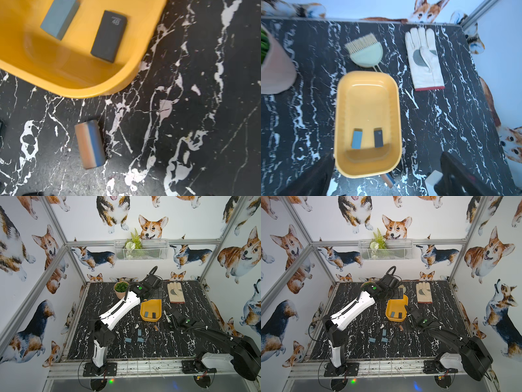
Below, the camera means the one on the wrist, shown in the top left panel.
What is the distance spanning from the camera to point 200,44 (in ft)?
0.541

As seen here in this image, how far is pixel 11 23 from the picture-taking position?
6.65 inches

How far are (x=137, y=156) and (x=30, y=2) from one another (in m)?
0.195

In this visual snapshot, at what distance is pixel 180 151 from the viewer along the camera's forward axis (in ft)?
0.508

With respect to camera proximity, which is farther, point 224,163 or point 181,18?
point 181,18

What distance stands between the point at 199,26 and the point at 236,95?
0.075 metres

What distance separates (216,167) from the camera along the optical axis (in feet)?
0.486

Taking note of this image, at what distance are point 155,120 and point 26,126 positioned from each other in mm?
150

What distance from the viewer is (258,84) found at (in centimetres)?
15.3

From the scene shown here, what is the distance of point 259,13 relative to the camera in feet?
0.528

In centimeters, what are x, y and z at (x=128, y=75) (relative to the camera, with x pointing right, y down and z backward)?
(-0.1, -1.3, -10.7)

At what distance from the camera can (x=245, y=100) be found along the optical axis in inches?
6.00

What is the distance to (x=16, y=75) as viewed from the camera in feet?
0.378

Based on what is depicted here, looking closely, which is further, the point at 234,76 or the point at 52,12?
the point at 52,12

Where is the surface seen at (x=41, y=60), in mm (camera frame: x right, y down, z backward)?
(-97, -38, -178)

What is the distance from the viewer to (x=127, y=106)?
16.8 cm

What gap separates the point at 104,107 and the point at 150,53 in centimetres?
7.2

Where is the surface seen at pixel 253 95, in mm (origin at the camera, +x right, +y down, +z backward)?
(119, -2, -152)

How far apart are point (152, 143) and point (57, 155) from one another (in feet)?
0.353

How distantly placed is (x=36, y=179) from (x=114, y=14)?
190 mm
